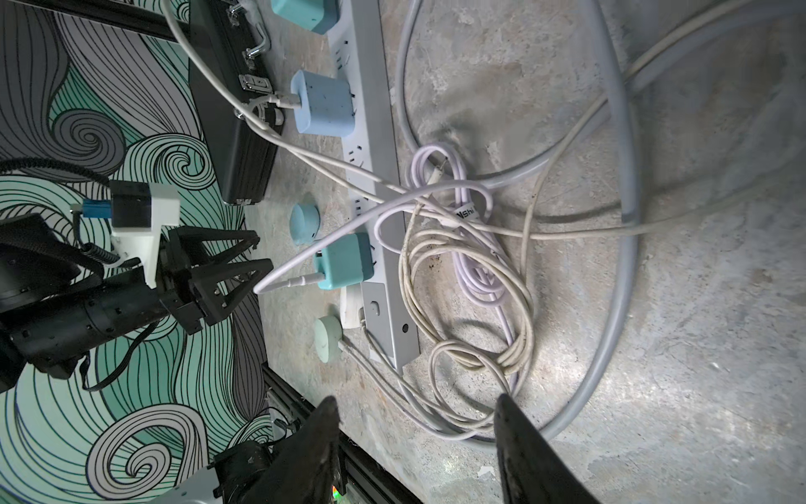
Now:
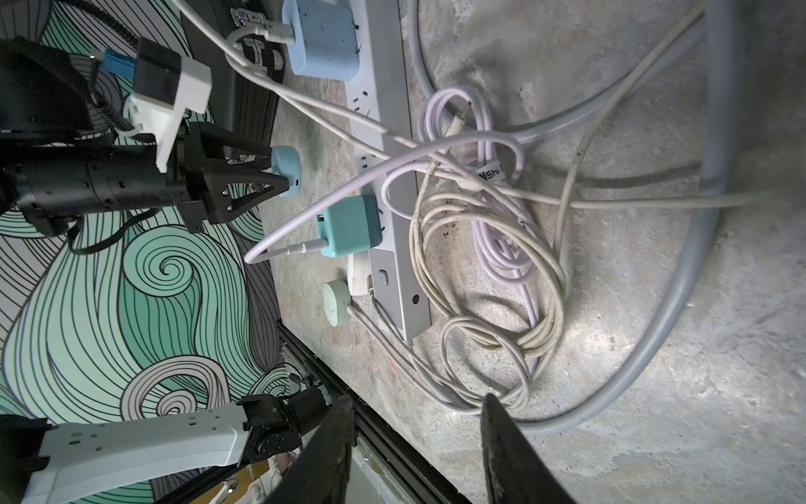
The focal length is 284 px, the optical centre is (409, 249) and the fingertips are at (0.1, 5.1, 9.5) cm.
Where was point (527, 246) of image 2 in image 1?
[500, 273]
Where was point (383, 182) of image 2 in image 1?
[376, 222]
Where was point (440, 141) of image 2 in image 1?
[424, 188]
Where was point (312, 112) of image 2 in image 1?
[315, 164]
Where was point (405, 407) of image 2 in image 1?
[396, 443]
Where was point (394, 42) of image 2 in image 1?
[384, 107]
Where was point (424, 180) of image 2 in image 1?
[411, 219]
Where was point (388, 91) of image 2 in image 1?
[380, 146]
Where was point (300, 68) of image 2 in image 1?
[305, 127]
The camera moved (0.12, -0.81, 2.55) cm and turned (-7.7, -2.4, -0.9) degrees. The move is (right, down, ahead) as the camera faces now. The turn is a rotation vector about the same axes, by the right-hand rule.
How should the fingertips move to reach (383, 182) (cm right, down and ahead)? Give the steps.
Same point in image 1: (376, 222)
Lens distortion: small
Without the rotation = (376, 222) rotated by (7.7, 2.4, 0.9) degrees = (388, 182)
Shift in x = 388 - 383 = 5 px, too small to triangulate
Depth by eye ~ 21.5 cm
Right of the camera ~ -2.0 cm
Down from the camera ~ -4.7 cm
Offset = (right, down, depth) - fingertips = (-2.0, -4.7, 21.5) - (0.1, 5.1, 9.5) = (-2.1, -9.8, 12.0) cm
Between the fingers? no
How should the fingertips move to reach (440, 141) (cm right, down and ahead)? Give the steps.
Same point in image 1: (424, 188)
Lens distortion: small
Without the rotation = (424, 188) rotated by (7.7, 2.4, 0.9) degrees = (438, 147)
Shift in y = 147 - 141 = 6 px, too small to triangulate
Depth by eye ~ 14.3 cm
Right of the camera ~ 1.5 cm
Down from the camera ~ -5.1 cm
Offset = (right, down, depth) - fingertips = (1.5, -5.1, 14.3) - (0.1, 5.1, 9.5) = (1.4, -10.2, 4.8) cm
Between the fingers? no
